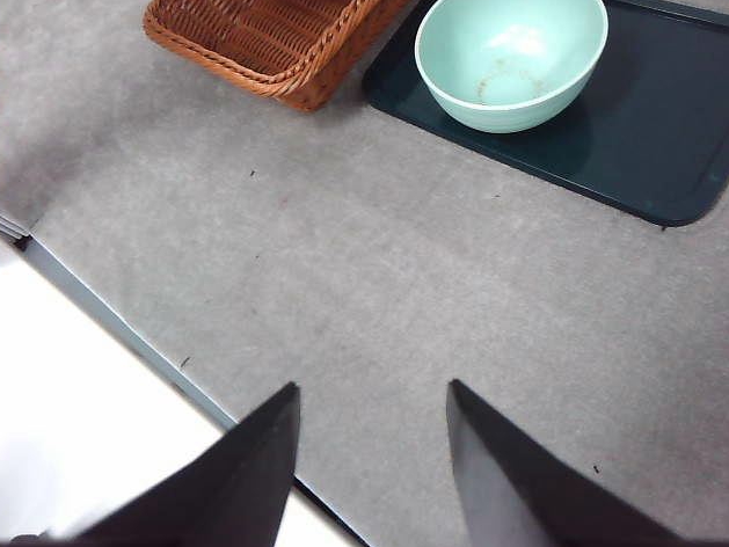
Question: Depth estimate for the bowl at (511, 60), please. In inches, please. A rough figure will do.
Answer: Its depth is about 15 in.

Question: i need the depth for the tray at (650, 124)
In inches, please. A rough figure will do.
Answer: That's 14 in.

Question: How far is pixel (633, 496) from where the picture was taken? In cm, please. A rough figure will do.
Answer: The camera is 27 cm from pixel (633, 496).

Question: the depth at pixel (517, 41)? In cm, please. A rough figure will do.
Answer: Roughly 39 cm from the viewpoint.

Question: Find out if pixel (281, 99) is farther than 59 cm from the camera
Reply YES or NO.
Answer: NO.

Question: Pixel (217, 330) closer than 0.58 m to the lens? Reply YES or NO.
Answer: YES.

